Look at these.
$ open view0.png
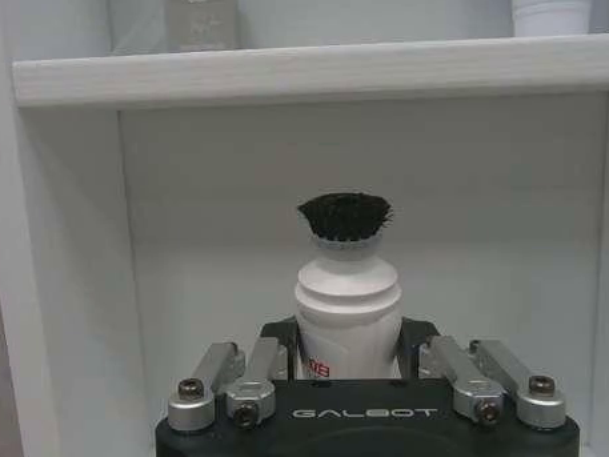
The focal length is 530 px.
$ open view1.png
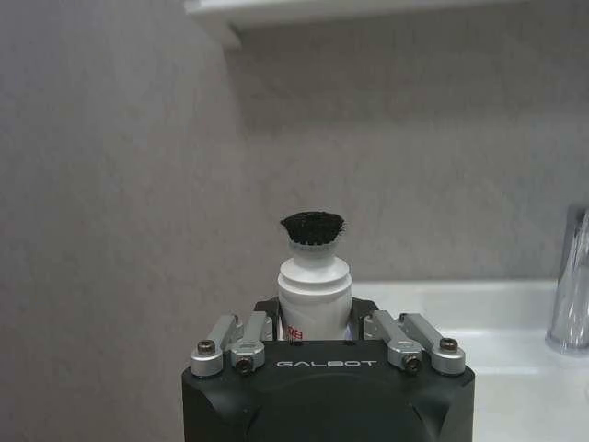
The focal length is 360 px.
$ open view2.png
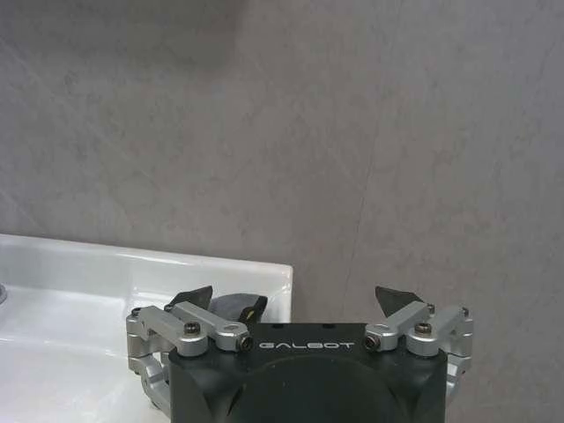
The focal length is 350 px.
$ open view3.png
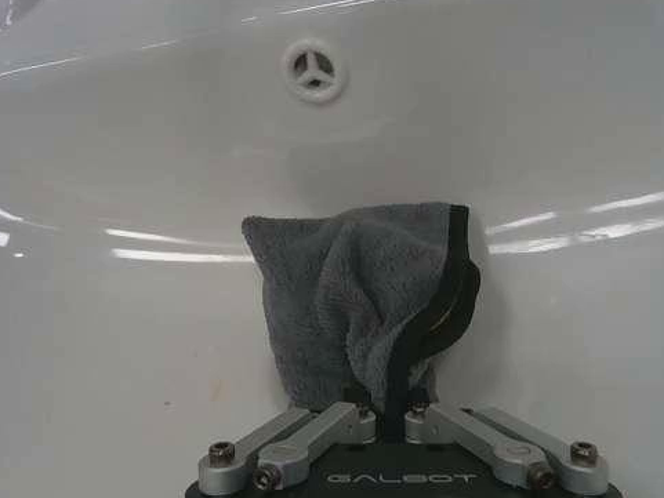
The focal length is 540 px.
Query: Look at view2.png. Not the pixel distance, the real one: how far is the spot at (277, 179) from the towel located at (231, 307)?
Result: 16.9 centimetres
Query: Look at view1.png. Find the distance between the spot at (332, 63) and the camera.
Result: 49.6 centimetres
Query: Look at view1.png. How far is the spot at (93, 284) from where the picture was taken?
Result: 62.3 centimetres
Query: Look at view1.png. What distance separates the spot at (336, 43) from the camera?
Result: 49.0 centimetres
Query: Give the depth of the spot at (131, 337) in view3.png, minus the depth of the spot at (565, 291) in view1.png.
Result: -16.2 centimetres
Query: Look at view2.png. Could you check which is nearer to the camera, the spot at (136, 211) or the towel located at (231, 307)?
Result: The towel located at (231, 307)
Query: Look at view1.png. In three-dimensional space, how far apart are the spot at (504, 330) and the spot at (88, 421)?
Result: 75.1 centimetres
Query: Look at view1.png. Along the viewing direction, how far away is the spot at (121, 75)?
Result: 54.0 centimetres
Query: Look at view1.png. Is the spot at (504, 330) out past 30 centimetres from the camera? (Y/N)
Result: Y
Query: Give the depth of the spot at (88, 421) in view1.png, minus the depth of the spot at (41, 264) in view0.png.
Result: 48.0 centimetres
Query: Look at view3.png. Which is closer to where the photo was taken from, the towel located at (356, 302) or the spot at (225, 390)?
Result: The towel located at (356, 302)
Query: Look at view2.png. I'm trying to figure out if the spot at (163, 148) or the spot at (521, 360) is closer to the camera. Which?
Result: The spot at (163, 148)
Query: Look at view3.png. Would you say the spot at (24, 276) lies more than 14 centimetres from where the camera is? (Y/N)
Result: Y
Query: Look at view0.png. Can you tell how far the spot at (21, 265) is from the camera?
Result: 20.1 centimetres
